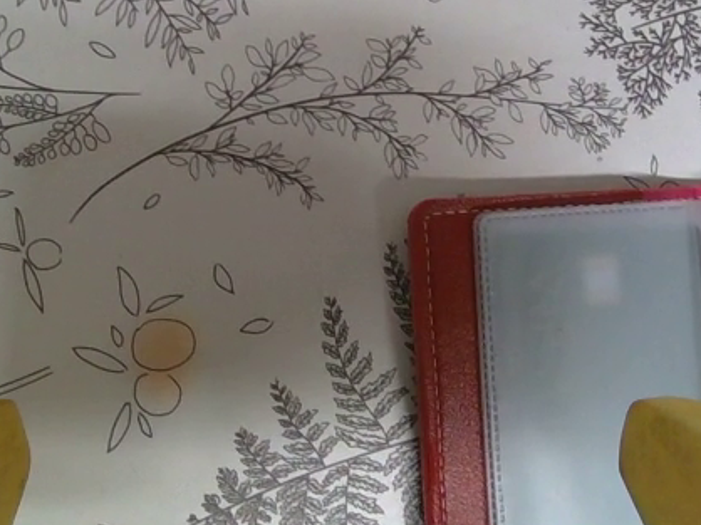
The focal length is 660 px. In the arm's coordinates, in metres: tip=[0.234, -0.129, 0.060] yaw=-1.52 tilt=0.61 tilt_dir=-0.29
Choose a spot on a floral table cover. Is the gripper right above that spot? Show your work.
Floral table cover: at (150, 46)
Where the gripper would land: (296, 372)
Error right in the picture ≈ -0.033 m
Error up in the picture ≈ 0.070 m
Picture right, in the arm's axes = (cos(yaw), sin(yaw)) = (cos(-1.52), sin(-1.52)) = (0.051, -0.999)
Picture up, in the arm's axes = (-sin(yaw), cos(yaw)) = (0.999, 0.051)
Move = error right · picture right + error up · picture up = -0.033 · (0.051, -0.999) + 0.070 · (0.999, 0.051) = (0.068, 0.037) m
New position = tip + move = (0.234, -0.129) + (0.068, 0.037) = (0.302, -0.092) m
Length of the move = √(0.068² + 0.037²) = 0.077 m
Lined up (within 0.02 m)? 0.077 ≥ 0.02, so no
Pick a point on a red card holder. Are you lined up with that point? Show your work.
Red card holder: at (440, 225)
Where the gripper would land: (296, 372)
Error right in the picture ≈ 0.030 m
Error up in the picture ≈ 0.031 m
Picture right, in the arm's axes = (cos(yaw), sin(yaw)) = (cos(-1.52), sin(-1.52)) = (0.051, -0.999)
Picture up, in the arm's axes = (-sin(yaw), cos(yaw)) = (0.999, 0.051)
Move = error right · picture right + error up · picture up = 0.030 · (0.051, -0.999) + 0.031 · (0.999, 0.051) = (0.032, -0.028) m
New position = tip + move = (0.234, -0.129) + (0.032, -0.028) = (0.266, -0.157) m
Length of the move = √(0.032² + (-0.028)²) = 0.043 m
Lined up (within 0.02 m)? 0.043 ≥ 0.02, so no
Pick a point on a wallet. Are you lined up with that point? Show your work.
Wallet: at (567, 306)
Where the gripper would land: (296, 372)
Error right in the picture ≈ 0.061 m
Error up in the picture ≈ 0.013 m
Picture right, in the arm's axes = (cos(yaw), sin(yaw)) = (cos(-1.52), sin(-1.52)) = (0.051, -0.999)
Picture up, in the arm's axes = (-sin(yaw), cos(yaw)) = (0.999, 0.051)
Move = error right · picture right + error up · picture up = 0.061 · (0.051, -0.999) + 0.013 · (0.999, 0.051) = (0.016, -0.060) m
New position = tip + move = (0.234, -0.129) + (0.016, -0.060) = (0.250, -0.189) m
Length of the move = √(0.016² + (-0.060)²) = 0.062 m
Lined up (within 0.02 m)? 0.062 ≥ 0.02, so no
